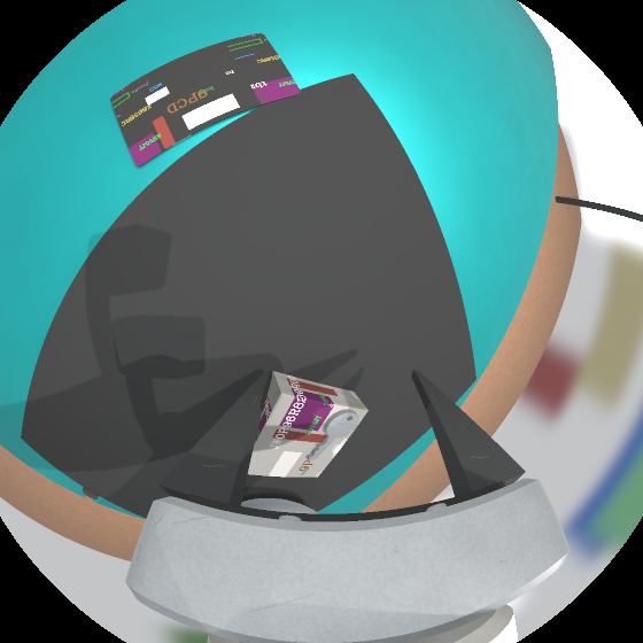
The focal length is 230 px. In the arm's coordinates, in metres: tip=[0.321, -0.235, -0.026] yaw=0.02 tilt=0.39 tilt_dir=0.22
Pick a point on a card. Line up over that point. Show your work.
Card: pixel (202, 98)
Spot straight below the gripper: (325, 352)
Error right in the picture ≈ -0.060 m
Error up in the picture ≈ 0.139 m
Picture right, in the arm's axes = (cos(yaw), sin(yaw)) = (cos(0.02), sin(0.02)) = (1.000, 0.020)
Picture up, in the arm's axes = (-sin(yaw), cos(yaw)) = (-0.020, 1.000)
Move = error right · picture right + error up · picture up = -0.060 · (1.000, 0.020) + 0.139 · (-0.020, 1.000) = (-0.063, 0.138) m
Goal = tip + move = (0.321, -0.235) + (-0.063, 0.138) = (0.258, -0.097) m
Distance to move = √((-0.063)² + 0.138²) = 0.152 m
Lined up before the move (within 0.02 m)? 0.152 ≥ 0.02, so no
